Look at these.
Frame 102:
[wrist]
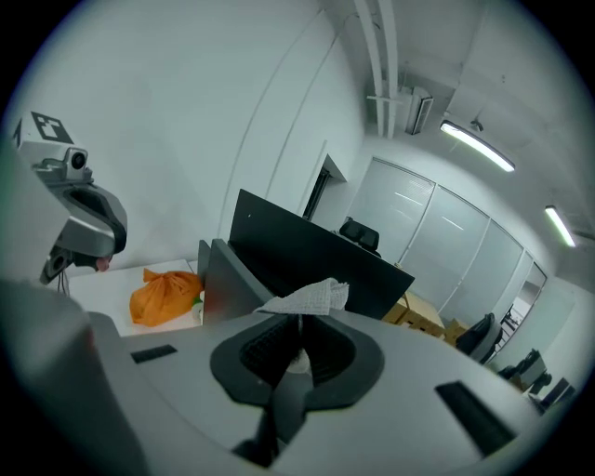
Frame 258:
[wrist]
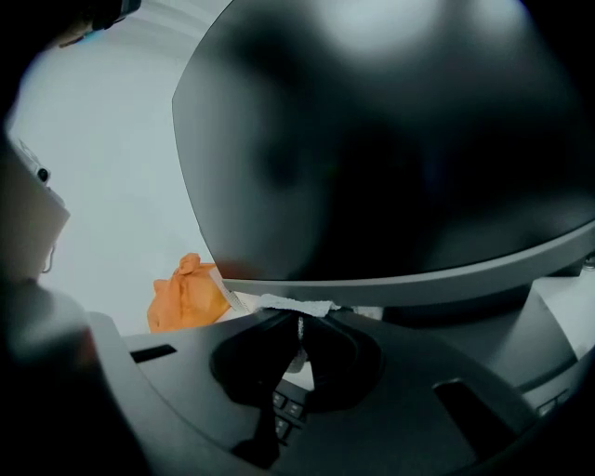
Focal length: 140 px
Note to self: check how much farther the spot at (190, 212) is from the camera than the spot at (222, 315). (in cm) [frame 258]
30 cm.
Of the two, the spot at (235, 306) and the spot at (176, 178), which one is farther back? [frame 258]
The spot at (176, 178).
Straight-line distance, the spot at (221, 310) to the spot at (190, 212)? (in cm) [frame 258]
58 cm.
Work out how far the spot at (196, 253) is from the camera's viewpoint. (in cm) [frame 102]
73 cm.
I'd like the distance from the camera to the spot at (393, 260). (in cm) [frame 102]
213 cm.
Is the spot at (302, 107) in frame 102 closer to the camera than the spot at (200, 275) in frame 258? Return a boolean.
False
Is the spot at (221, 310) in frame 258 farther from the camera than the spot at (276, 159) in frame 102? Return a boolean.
False
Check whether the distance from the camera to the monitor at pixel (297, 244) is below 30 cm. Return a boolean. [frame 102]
False
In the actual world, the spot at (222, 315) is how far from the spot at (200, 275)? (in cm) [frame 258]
13 cm.
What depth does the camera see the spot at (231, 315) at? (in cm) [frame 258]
33 cm.
